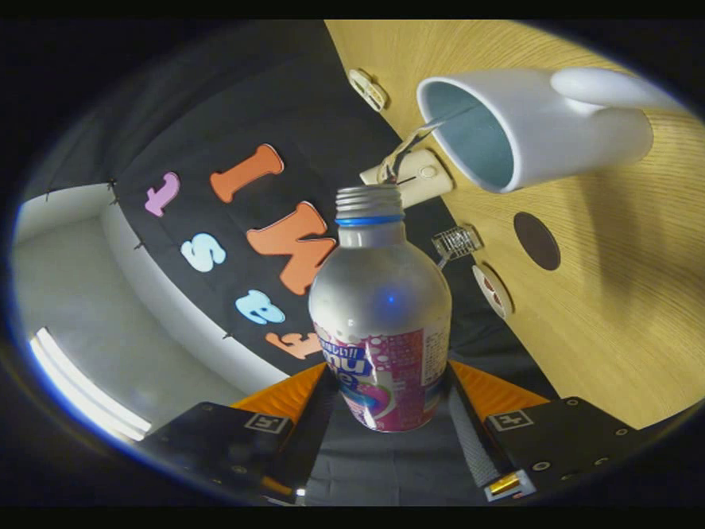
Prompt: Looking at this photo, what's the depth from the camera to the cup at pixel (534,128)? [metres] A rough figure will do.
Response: 0.06 metres.

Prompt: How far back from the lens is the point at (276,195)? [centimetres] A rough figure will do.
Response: 86 centimetres.

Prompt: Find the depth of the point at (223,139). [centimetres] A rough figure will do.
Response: 76 centimetres.

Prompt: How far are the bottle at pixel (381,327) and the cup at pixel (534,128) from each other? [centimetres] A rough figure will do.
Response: 10 centimetres.

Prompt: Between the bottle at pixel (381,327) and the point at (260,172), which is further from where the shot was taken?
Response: The point at (260,172).

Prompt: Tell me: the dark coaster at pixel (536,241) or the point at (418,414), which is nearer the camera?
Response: The point at (418,414).

